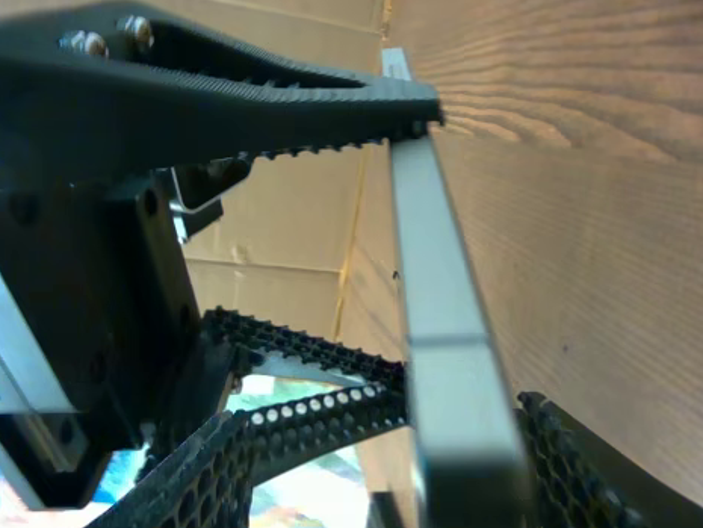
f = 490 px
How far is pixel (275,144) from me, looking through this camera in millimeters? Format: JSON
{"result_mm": 79}

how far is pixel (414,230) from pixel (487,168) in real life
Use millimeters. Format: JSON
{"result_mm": 339}

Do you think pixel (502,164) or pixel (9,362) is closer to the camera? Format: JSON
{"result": "pixel (9,362)"}

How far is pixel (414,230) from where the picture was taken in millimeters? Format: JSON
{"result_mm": 72}

